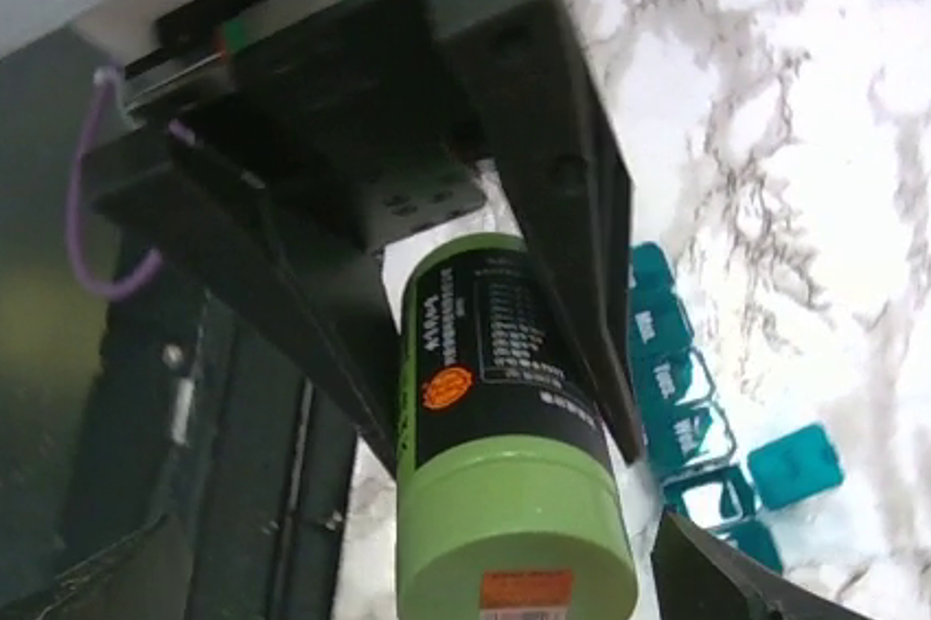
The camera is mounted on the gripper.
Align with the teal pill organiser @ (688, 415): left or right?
Should be right.
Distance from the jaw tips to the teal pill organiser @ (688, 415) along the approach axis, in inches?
Something like 7.0 inches.
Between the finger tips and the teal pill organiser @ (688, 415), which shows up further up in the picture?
The teal pill organiser @ (688, 415) is further up in the picture.
